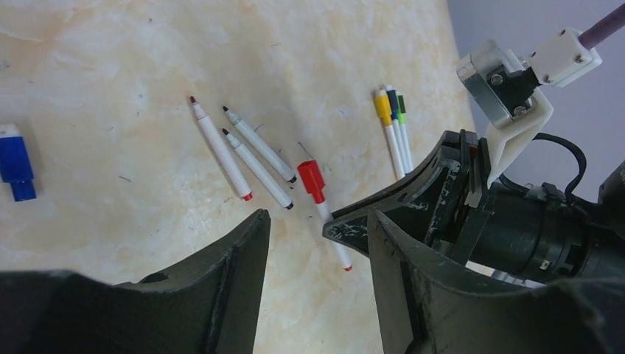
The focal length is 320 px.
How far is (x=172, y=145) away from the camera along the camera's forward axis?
224 mm

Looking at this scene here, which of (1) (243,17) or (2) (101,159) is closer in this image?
(2) (101,159)

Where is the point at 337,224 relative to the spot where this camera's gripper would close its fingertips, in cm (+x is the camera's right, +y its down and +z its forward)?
(1.5, 1.8, 10.4)

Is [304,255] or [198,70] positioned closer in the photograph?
[198,70]

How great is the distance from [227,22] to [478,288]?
266 mm

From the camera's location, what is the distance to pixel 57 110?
183 millimetres

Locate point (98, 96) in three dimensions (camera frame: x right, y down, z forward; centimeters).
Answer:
(-13.7, -5.0, 19.6)

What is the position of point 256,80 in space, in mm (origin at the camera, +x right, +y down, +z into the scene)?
(-53, -82, 271)

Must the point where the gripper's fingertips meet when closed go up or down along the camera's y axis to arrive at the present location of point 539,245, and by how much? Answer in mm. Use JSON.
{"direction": "down", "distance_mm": 20}

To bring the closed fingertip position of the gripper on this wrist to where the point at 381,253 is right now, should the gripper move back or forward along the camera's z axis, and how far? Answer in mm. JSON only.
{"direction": "back", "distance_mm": 34}

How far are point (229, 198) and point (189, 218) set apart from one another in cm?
3.4

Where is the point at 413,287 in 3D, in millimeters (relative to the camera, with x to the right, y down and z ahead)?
(24, 27, 78)

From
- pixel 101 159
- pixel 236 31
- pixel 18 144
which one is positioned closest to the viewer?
pixel 18 144

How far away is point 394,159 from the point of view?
38.7 centimetres

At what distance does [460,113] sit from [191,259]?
51.9 cm

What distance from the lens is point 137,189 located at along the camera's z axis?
0.683 feet

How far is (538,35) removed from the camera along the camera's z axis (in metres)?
0.49

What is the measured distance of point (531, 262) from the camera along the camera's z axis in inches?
7.38

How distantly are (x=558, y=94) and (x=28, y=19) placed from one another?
632mm

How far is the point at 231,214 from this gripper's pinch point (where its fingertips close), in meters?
0.12

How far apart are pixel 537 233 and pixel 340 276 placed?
186mm

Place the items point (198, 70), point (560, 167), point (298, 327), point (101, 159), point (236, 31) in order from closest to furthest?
point (101, 159), point (198, 70), point (236, 31), point (298, 327), point (560, 167)

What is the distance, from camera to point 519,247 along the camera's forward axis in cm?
18.7

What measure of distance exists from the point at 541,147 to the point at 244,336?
610mm

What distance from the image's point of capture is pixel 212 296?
2.72 inches

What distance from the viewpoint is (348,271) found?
31.8 centimetres

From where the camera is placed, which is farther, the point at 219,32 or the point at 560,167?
the point at 560,167
